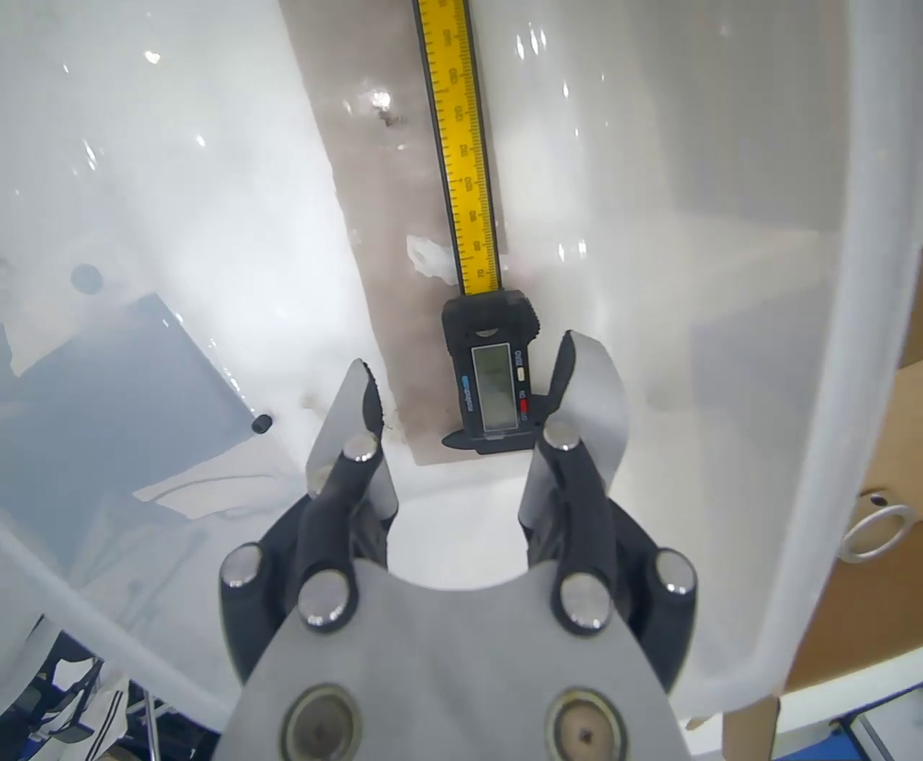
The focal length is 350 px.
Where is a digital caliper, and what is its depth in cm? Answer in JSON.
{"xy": [492, 381], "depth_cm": 12.6}
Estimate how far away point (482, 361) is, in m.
0.122
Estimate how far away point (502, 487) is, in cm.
18.4
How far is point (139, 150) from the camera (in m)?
0.116
